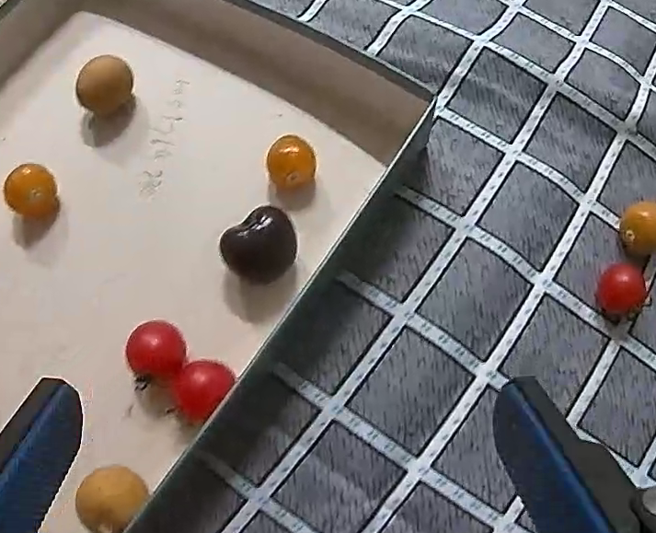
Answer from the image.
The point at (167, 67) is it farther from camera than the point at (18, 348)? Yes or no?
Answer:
Yes.
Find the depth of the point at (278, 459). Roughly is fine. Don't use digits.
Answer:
One hundred ninety-six millimetres.
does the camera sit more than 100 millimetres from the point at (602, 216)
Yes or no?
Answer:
Yes.
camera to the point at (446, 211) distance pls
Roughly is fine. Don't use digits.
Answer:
Two hundred twenty-three millimetres.
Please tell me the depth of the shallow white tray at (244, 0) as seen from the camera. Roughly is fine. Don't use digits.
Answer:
Two hundred twenty millimetres.
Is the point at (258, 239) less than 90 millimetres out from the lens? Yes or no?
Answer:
No.
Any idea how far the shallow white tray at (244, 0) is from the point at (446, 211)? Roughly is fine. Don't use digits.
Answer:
One hundred twenty-three millimetres.
